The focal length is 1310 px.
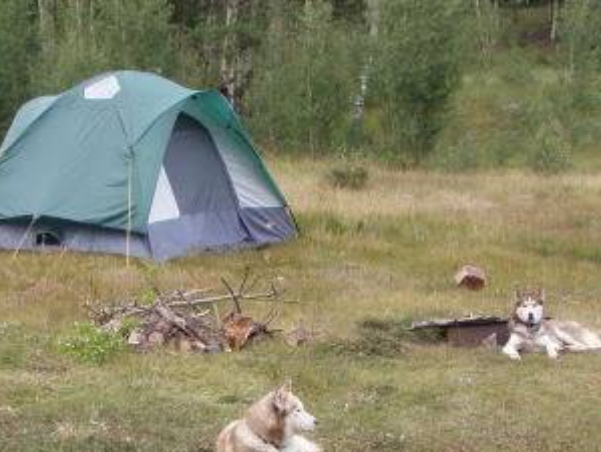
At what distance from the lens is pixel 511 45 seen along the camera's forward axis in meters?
53.5

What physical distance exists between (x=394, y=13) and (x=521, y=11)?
123ft

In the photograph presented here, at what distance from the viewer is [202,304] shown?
12.3 m

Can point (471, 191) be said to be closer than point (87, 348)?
No

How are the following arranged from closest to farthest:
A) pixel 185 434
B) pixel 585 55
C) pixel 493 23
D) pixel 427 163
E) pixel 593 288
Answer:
pixel 185 434 → pixel 593 288 → pixel 427 163 → pixel 585 55 → pixel 493 23

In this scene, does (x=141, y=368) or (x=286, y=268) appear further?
(x=286, y=268)

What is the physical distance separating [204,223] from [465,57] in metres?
10.7

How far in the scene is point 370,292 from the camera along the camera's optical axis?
45.1 ft

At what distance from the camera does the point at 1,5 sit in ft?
90.9

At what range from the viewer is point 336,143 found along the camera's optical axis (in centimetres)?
2615

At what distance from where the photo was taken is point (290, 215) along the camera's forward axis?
16.9m

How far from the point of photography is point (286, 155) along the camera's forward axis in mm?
25882

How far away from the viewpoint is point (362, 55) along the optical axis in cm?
2782

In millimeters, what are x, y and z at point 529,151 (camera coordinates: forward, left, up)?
(27766, -4850, 1570)

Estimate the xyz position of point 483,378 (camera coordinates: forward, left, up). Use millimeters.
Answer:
(9743, -1372, -1144)

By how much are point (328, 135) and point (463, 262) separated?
1121 cm

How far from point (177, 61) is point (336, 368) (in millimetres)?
18518

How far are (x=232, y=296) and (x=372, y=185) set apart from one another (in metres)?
9.52

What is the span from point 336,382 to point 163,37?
18.5 m

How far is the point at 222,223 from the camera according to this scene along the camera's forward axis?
16.0 meters

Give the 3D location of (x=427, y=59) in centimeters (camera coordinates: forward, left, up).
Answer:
(2404, -231, 302)

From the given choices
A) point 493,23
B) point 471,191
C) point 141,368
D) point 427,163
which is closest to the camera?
point 141,368
